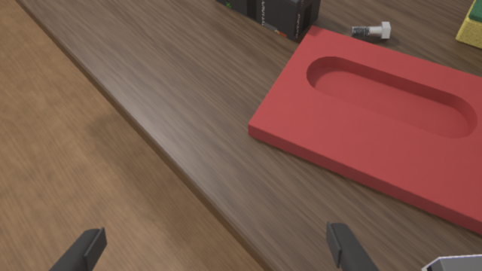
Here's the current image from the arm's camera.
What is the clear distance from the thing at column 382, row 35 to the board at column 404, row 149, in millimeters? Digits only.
12
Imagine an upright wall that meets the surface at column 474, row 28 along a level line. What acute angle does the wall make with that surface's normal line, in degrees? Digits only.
89
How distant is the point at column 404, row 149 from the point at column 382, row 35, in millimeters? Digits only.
128
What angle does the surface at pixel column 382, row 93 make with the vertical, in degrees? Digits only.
90
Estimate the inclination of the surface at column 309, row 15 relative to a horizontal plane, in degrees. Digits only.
90
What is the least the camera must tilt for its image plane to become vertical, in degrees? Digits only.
56
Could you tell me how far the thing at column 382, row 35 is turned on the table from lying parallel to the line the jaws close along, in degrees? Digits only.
4
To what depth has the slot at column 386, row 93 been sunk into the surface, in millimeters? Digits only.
13
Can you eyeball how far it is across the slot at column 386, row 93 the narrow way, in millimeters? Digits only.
45
